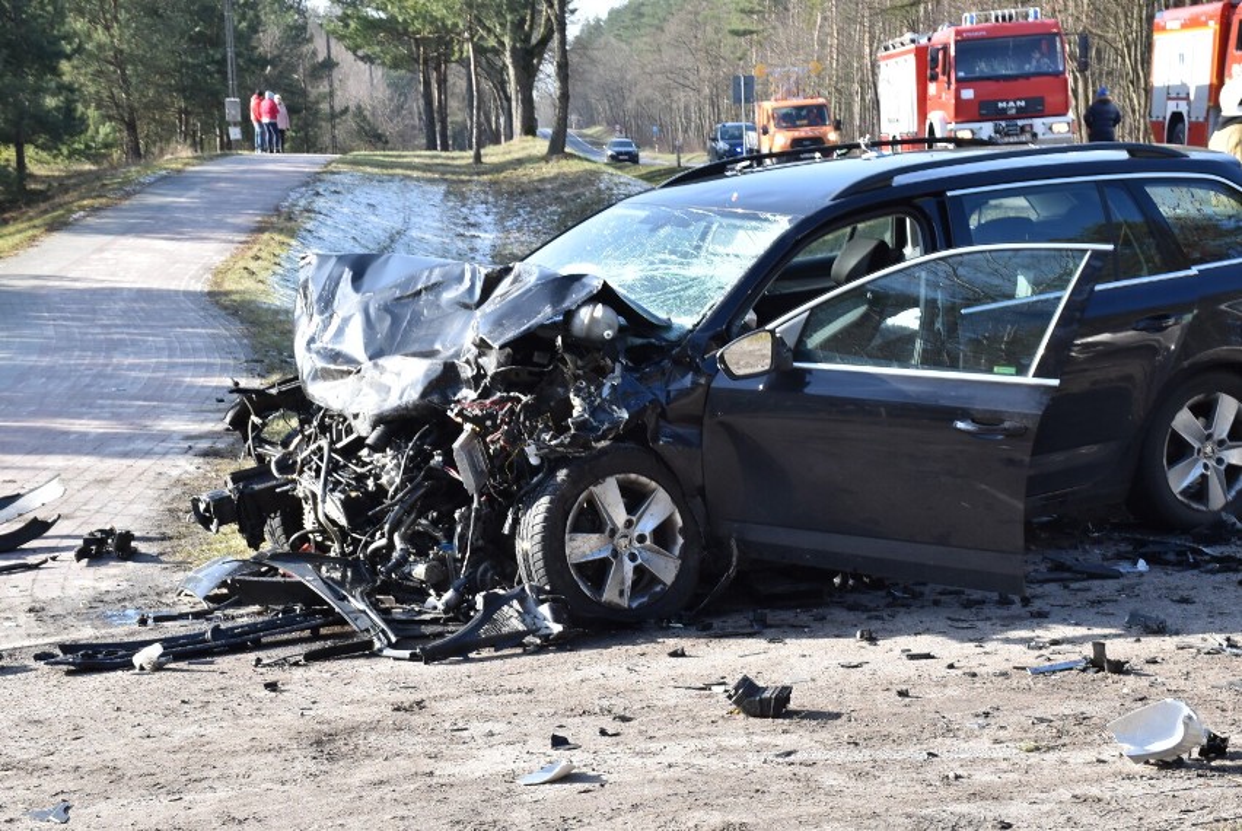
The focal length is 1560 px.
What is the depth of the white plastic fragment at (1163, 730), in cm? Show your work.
Edges: (1120, 749), (1198, 716)
Physical size ≈ 25.1 cm
Size in pixels = √((1198 - 1120)² + (749 - 716)²) = 85 px
Distance from the camera = focal length · physical size / size in pixels = 1560 · 25.1 / 85 = 460.7 cm
